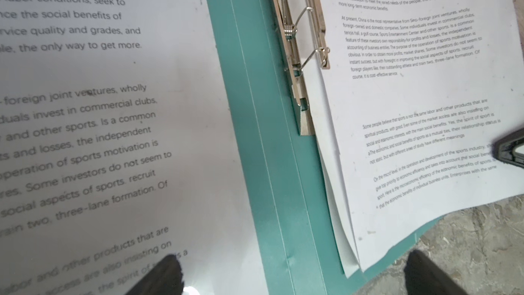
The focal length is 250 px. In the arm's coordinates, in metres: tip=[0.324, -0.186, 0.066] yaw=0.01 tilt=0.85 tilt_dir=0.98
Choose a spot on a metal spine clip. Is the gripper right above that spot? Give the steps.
Metal spine clip: pixel (296, 63)
Where the gripper would land: (239, 238)
Gap right in the picture ≈ 0.033 m
Gap up in the picture ≈ 0.097 m
Picture right, in the arm's axes = (cos(yaw), sin(yaw)) = (cos(0.01), sin(0.01)) = (1.000, 0.010)
Picture up, in the arm's axes = (-sin(yaw), cos(yaw)) = (-0.010, 1.000)
Move = gap right × picture right + gap up × picture up = 0.033 × (1.000, 0.010) + 0.097 × (-0.010, 1.000) = (0.032, 0.097) m
New position = tip + move = (0.324, -0.186) + (0.032, 0.097) = (0.356, -0.089) m
Distance to move = √(0.032² + 0.097²) = 0.102 m
Lined up (within 0.02 m)? 0.102 ≥ 0.02, so no
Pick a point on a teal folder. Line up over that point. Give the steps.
Teal folder: pixel (308, 285)
Where the gripper would land: (239, 238)
Gap right in the picture ≈ 0.048 m
Gap up in the picture ≈ -0.032 m
Picture right, in the arm's axes = (cos(yaw), sin(yaw)) = (cos(0.01), sin(0.01)) = (1.000, 0.010)
Picture up, in the arm's axes = (-sin(yaw), cos(yaw)) = (-0.010, 1.000)
Move = gap right × picture right + gap up × picture up = 0.048 × (1.000, 0.010) + (-0.032) × (-0.010, 1.000) = (0.048, -0.032) m
New position = tip + move = (0.324, -0.186) + (0.048, -0.032) = (0.372, -0.218) m
Distance to move = √(0.048² + (-0.032)²) = 0.058 m
Already lined up (within 0.02 m)? 0.058 ≥ 0.02, so no
